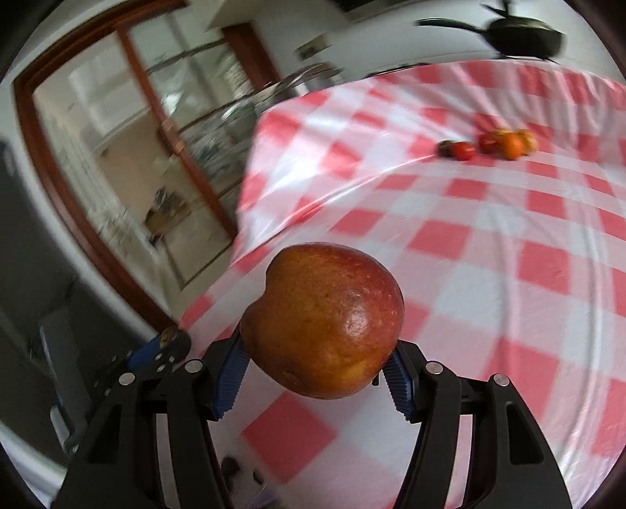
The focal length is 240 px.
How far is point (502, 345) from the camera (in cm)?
11.9
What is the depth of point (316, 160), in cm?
35.9
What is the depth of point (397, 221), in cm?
27.4
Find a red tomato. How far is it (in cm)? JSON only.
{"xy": [464, 150], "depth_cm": 31.6}
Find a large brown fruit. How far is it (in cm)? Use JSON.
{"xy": [324, 325], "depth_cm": 7.4}
